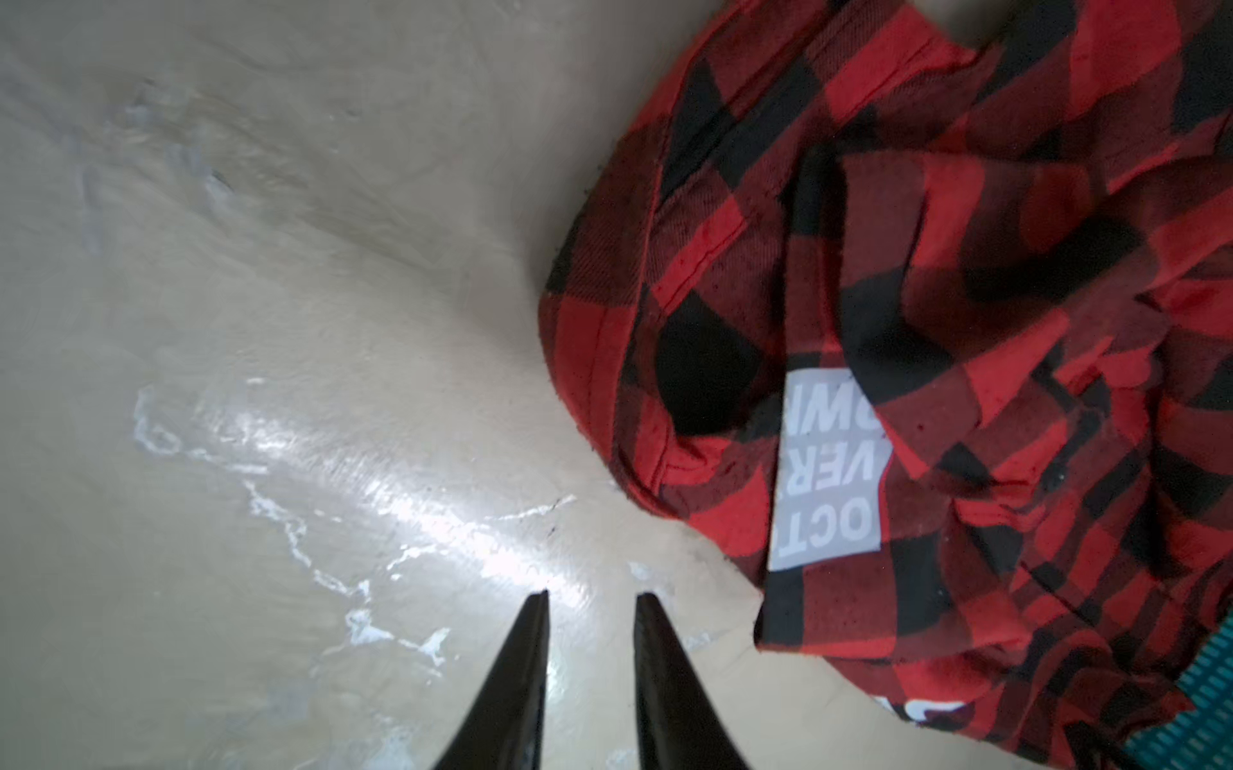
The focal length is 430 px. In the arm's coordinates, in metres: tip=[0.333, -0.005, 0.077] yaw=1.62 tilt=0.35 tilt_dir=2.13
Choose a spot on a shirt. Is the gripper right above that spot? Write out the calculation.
Shirt: at (935, 334)
Where the gripper would land: (532, 472)
Error right in the picture ≈ 0.127 m
Error up in the picture ≈ 0.046 m
Picture right, in the arm's axes = (cos(yaw), sin(yaw)) = (cos(1.62), sin(1.62)) = (-0.049, 0.999)
Picture up, in the arm's axes = (-sin(yaw), cos(yaw)) = (-0.999, -0.049)
Move = error right × picture right + error up × picture up = 0.127 × (-0.049, 0.999) + 0.046 × (-0.999, -0.049) = (-0.052, 0.125) m
Target = tip + move = (0.333, -0.005) + (-0.052, 0.125) = (0.281, 0.120) m
Distance to move = √((-0.052)² + 0.125²) = 0.135 m
Lined up (within 0.02 m)? 0.135 ≥ 0.02, so no
